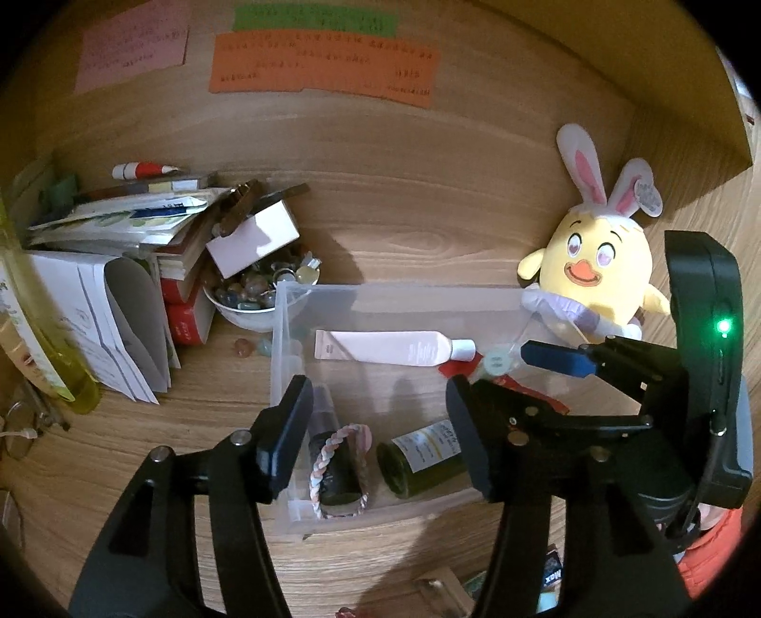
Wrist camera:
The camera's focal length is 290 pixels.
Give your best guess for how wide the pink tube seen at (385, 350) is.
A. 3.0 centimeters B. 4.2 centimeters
A
